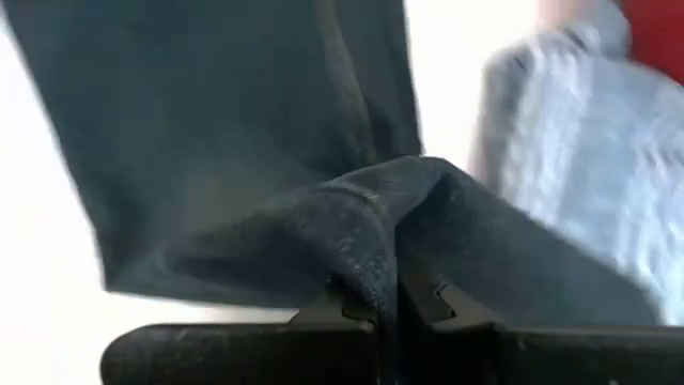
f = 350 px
**Where along the depth axis is the point at (201, 21), counting from the camera? Answer in a sentence.**
The depth of the point at (201, 21) is 21.9 cm.

**Which of the point at (650, 132) and the point at (68, 189) is at the front, depth-wise? Answer in a sentence.**
Weighing the point at (650, 132) against the point at (68, 189) for camera distance, the nearer is the point at (68, 189).

**Give me the range from the camera to the point at (315, 59). Answer in a sentence.**
The point at (315, 59) appears at a camera distance of 23.2 cm.

**Who's farther from the camera here, the point at (640, 101) or the point at (589, 360)? Answer in a sentence.**
Out of the point at (640, 101) and the point at (589, 360), the one further from the camera is the point at (640, 101).

**How far back from the lens is the point at (651, 134)? Answer in a sentence.**
The point at (651, 134) is at a depth of 28.4 cm.

**Next, the distance between the point at (201, 21) and the point at (68, 189). Answer in a sentence.**
The point at (201, 21) and the point at (68, 189) sit about 13.3 cm from each other.

**Distance from the point at (640, 101) to the point at (589, 360)? Answer in a sentence.**
Measured point to point, the point at (589, 360) and the point at (640, 101) are 33.7 cm apart.

